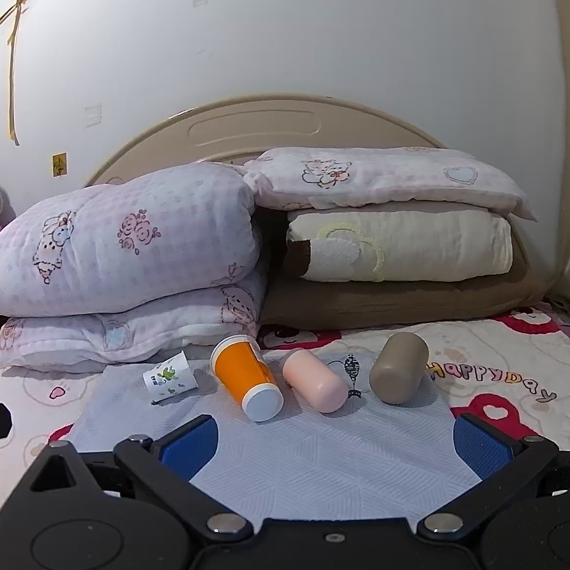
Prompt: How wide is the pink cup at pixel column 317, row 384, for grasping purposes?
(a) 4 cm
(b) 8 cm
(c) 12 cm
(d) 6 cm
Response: d

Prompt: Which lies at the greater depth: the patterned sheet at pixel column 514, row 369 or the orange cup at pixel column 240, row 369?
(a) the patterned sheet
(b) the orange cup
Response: a

